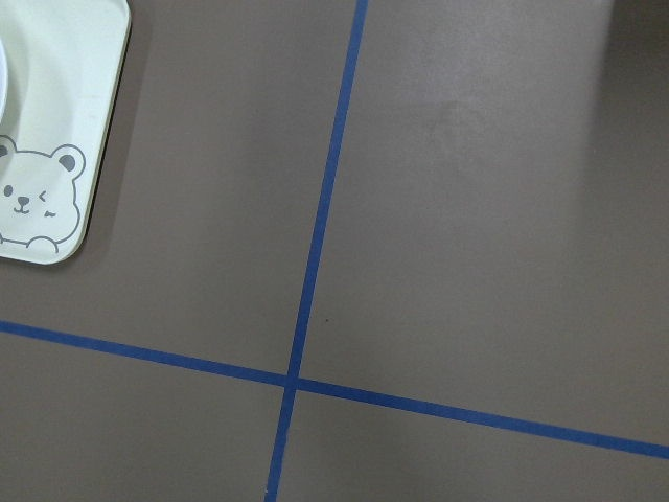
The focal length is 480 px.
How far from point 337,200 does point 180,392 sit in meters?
0.216

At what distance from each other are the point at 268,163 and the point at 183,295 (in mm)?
139

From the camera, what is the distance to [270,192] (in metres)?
0.431

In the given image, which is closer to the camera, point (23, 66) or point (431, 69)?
point (431, 69)

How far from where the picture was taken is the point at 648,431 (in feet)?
1.265

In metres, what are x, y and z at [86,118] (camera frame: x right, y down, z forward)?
(-0.233, -0.122, 0.451)

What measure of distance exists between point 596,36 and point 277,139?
0.292 m

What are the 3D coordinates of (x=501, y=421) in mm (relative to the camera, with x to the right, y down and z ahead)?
(135, 141, 396)

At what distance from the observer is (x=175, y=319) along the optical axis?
0.428 metres

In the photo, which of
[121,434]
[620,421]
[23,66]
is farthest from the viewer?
[23,66]

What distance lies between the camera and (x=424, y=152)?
42.2 centimetres

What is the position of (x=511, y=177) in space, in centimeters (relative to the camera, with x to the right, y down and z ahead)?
(15.0, -6.2, 41.3)

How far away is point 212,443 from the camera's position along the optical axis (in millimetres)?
414

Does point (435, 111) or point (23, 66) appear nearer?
point (435, 111)

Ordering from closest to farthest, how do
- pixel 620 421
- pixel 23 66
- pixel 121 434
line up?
pixel 620 421
pixel 121 434
pixel 23 66

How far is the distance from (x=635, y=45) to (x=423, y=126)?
0.193 m

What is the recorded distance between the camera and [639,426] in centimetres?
38.7

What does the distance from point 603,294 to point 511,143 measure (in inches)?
5.77

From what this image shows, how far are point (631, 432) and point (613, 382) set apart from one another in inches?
1.64

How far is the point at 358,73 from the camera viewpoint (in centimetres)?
43.4

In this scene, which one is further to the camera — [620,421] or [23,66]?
[23,66]

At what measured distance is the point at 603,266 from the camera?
0.400 meters

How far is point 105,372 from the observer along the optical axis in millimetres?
429
